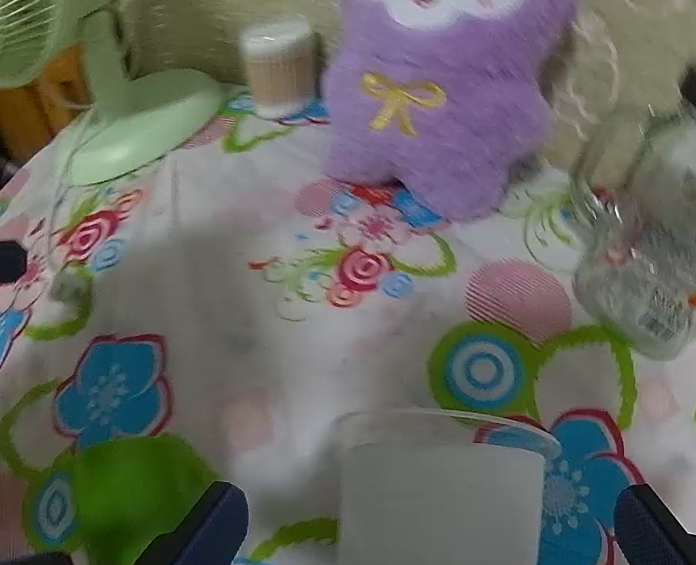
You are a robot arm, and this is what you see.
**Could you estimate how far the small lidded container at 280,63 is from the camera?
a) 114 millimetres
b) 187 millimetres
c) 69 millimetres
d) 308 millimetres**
d

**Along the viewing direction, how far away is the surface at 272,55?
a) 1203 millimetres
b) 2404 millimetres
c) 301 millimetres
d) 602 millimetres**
c

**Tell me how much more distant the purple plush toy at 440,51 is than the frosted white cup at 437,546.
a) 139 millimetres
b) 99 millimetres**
b

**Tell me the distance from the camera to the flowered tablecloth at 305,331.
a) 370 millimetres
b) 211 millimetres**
b

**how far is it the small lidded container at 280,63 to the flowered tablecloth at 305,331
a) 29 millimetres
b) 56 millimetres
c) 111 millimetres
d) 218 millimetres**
d

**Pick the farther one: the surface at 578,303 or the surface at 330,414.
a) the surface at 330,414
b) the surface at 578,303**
b

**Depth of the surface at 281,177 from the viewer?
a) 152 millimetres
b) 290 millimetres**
b

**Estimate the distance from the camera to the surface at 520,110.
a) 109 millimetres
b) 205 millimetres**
b

